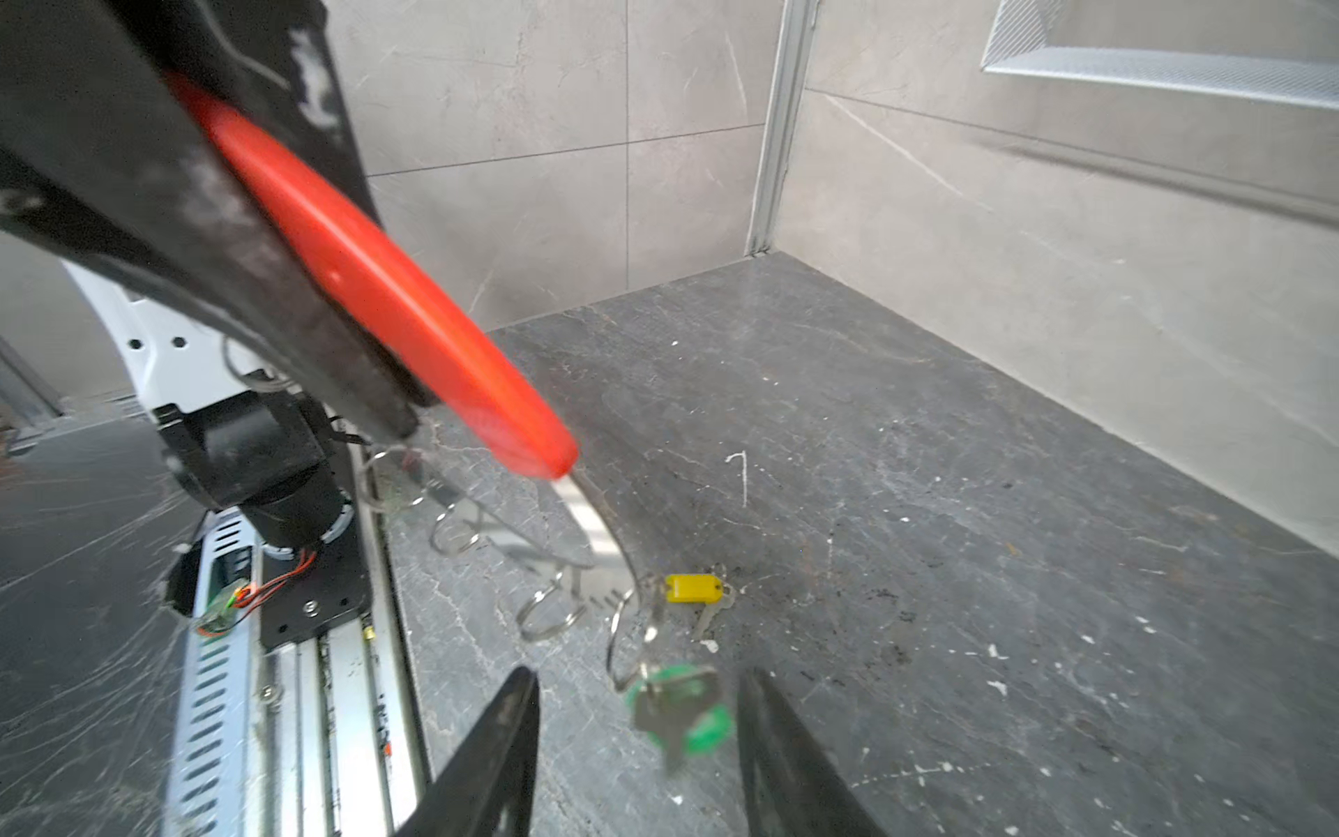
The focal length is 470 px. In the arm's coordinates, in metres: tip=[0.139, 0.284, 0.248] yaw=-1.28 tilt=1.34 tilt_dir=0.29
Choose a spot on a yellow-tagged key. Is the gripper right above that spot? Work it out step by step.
Yellow-tagged key: pixel (692, 588)
Where the gripper would land: below the picture
Gap right in the picture ≈ 0.050 m
Gap up in the picture ≈ 0.163 m
Picture right, in the arm's axes = (cos(yaw), sin(yaw)) = (cos(-1.28), sin(-1.28)) = (0.287, -0.958)
Picture up, in the arm's axes = (-sin(yaw), cos(yaw)) = (0.958, 0.287)
Move = gap right × picture right + gap up × picture up = 0.050 × (0.287, -0.958) + 0.163 × (0.958, 0.287) = (0.171, -0.001) m
Goal = tip + move = (0.139, 0.284) + (0.171, -0.001) = (0.310, 0.283) m
Length of the move = √(0.171² + (-0.001)²) = 0.171 m
Lined up (within 0.02 m)? 0.171 ≥ 0.02, so no
